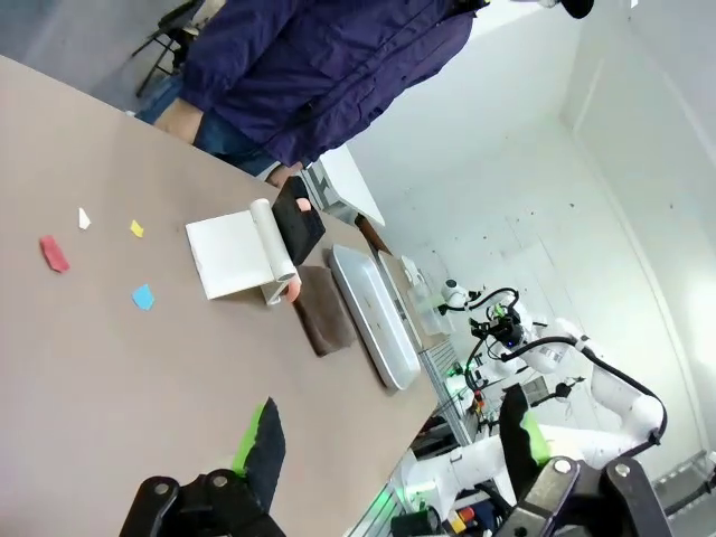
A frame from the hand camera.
Q: How much distance separates the camera from the point at (x=619, y=169)?
A: 321 cm
Q: What is the depth value of the point at (x=530, y=275)?
A: 395 cm
Q: The point at (x=490, y=137) is less than 600 cm from camera, true? Yes or no?
A: yes
Q: Need depth of the point at (x=177, y=385) from the camera.
A: 35 cm
